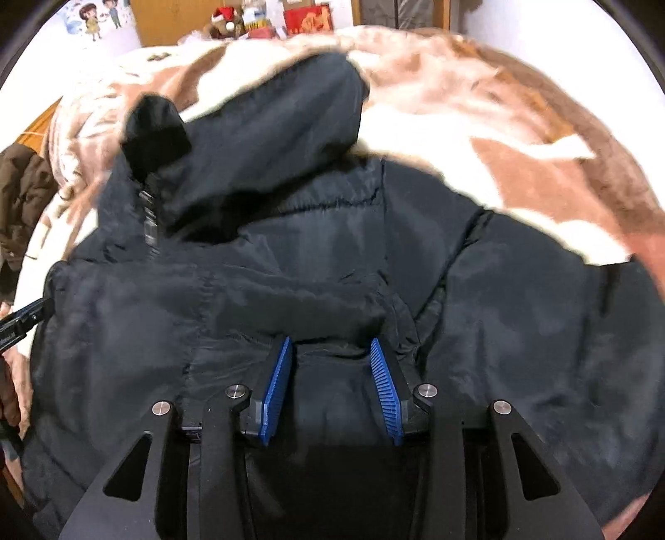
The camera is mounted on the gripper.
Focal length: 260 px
Need depth of the point at (373,101) from the camera. I need it in centimetres. Answer: 26.0 cm
Need depth of the point at (477,395) from the camera. I need it in centimetres. Answer: 8.4 cm
Need depth of the point at (390,212) from the camera. I need it in centimetres. Answer: 13.3 cm
Need depth of the point at (215,359) from the camera. I need it in centimetres. Answer: 10.9 cm
